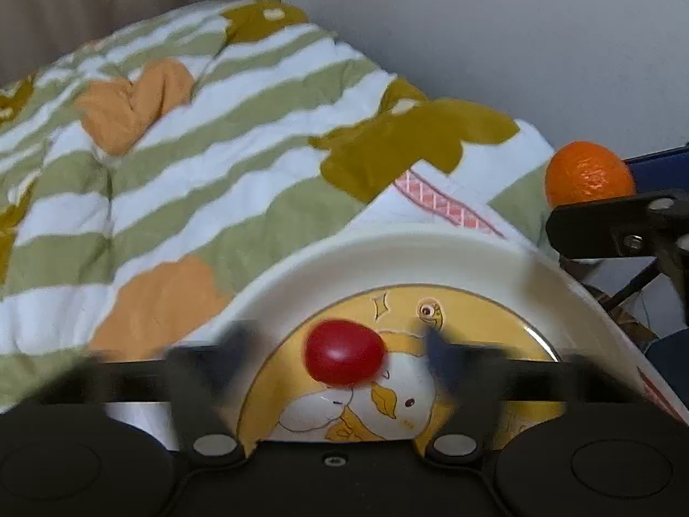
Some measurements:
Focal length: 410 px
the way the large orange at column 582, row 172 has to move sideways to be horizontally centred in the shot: left.
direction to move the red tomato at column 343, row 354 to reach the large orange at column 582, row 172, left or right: right
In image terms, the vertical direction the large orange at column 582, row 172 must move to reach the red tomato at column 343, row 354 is down.
